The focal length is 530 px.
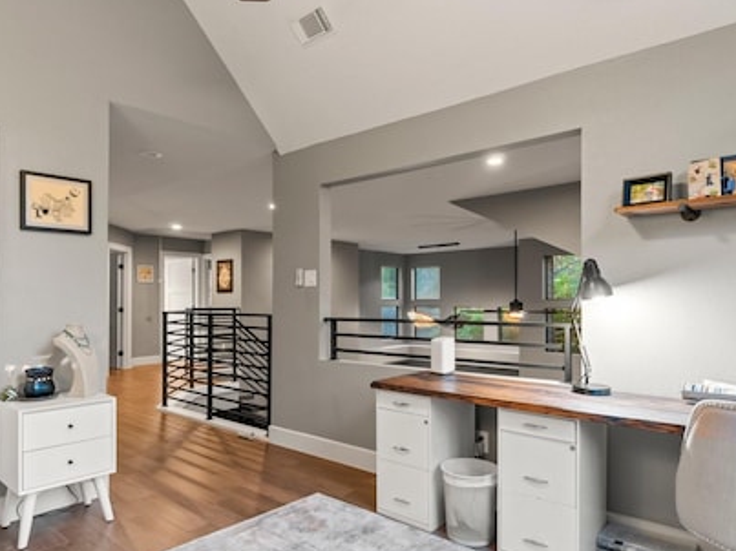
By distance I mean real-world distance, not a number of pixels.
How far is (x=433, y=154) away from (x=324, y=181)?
101 centimetres

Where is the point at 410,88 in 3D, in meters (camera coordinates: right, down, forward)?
(0.27, -1.19, 3.50)

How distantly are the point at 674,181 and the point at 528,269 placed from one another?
5272mm

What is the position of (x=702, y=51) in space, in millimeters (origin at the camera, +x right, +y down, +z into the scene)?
(1516, -1010, 2514)

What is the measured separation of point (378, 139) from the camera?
3.84 meters

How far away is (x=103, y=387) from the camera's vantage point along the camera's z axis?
3.06 meters

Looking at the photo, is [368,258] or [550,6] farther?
[368,258]

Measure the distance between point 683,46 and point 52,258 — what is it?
3459mm

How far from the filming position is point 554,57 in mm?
2918

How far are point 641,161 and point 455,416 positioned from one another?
63.4 inches

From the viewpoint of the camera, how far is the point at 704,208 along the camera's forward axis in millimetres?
2442

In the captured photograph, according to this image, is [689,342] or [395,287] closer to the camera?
[689,342]

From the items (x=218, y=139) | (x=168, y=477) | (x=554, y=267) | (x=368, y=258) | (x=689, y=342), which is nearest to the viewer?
(x=689, y=342)

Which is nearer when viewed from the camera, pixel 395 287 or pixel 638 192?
pixel 638 192

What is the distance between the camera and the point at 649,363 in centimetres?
259

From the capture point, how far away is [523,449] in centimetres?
240

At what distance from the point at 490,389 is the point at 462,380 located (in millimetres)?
330

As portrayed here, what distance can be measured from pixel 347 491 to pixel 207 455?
1352 millimetres

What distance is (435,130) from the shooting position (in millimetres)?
3529

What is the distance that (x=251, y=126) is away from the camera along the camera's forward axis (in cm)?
423

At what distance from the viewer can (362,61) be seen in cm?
350

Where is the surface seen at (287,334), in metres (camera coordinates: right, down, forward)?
(-0.66, 0.49, 4.32)

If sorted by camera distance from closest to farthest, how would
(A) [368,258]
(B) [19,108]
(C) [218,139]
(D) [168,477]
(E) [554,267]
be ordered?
(B) [19,108]
(D) [168,477]
(C) [218,139]
(E) [554,267]
(A) [368,258]
